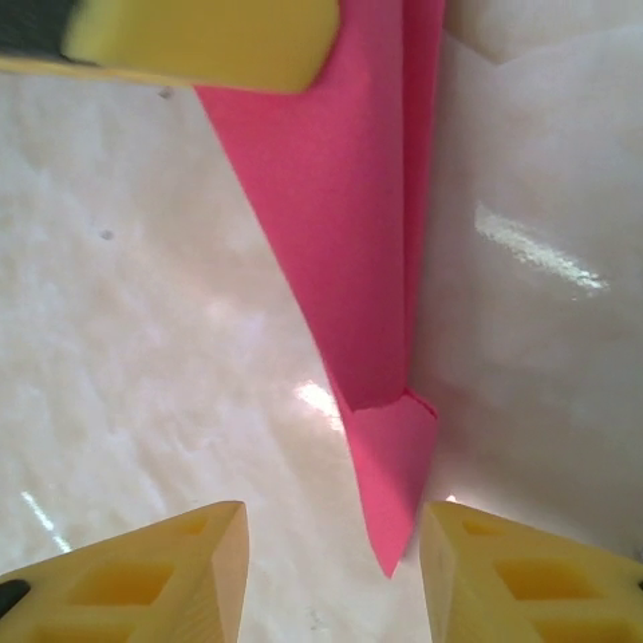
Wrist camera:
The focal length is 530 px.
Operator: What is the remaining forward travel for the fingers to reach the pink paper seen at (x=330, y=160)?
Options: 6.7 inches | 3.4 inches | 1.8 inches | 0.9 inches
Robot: 0.9 inches
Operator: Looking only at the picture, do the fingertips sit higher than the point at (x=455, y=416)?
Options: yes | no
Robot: no
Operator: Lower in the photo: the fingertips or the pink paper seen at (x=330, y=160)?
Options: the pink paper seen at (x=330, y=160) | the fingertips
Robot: the fingertips
